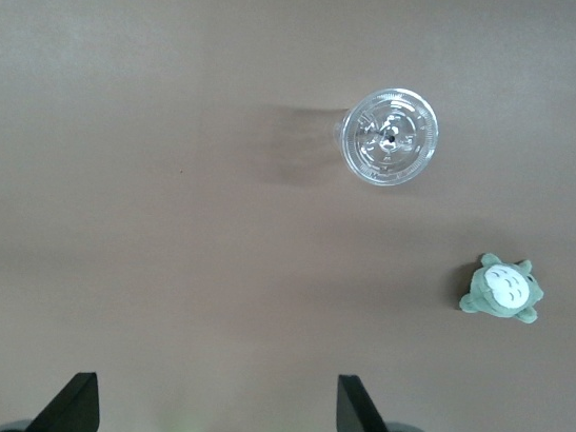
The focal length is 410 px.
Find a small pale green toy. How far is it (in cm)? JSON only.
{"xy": [504, 290], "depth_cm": 55.7}
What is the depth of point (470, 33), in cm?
52.2
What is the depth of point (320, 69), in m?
0.533
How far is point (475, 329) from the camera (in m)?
0.646
